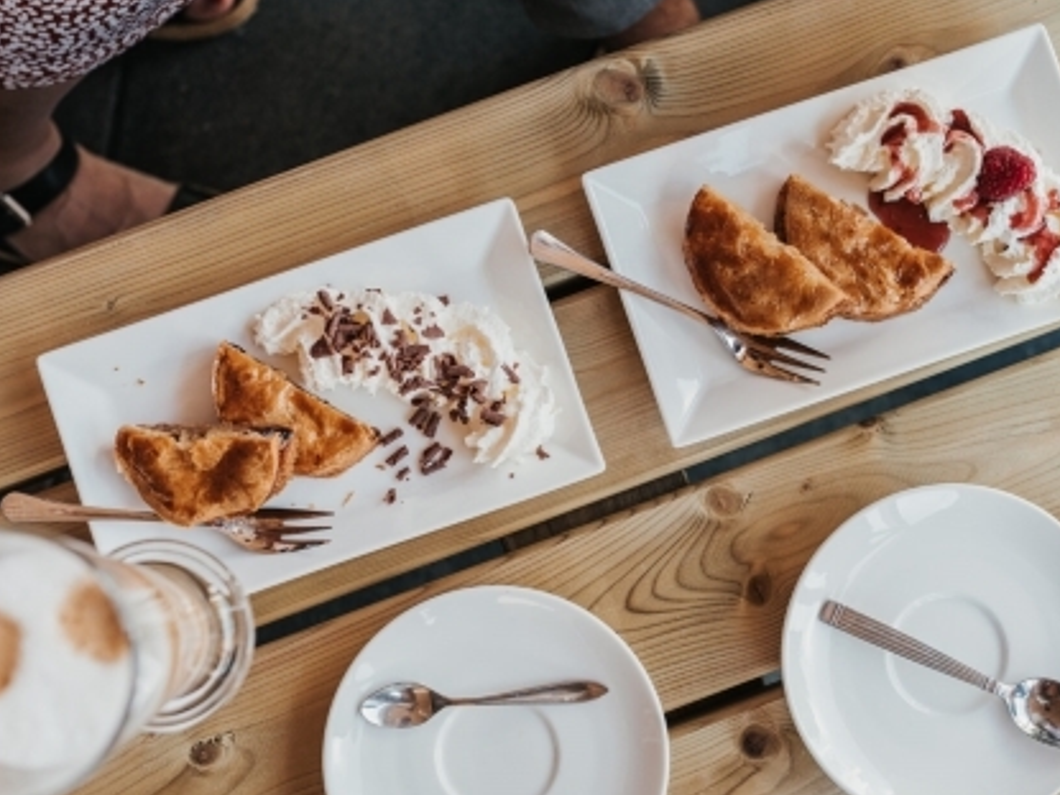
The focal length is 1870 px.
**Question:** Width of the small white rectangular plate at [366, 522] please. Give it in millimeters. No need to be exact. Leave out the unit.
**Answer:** 138

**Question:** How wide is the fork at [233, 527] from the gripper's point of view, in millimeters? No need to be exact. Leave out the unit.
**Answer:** 18

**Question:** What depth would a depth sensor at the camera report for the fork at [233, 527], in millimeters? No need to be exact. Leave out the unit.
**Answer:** 864

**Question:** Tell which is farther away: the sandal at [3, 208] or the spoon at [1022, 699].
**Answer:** sandal

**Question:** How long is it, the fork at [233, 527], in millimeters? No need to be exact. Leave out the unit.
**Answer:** 152

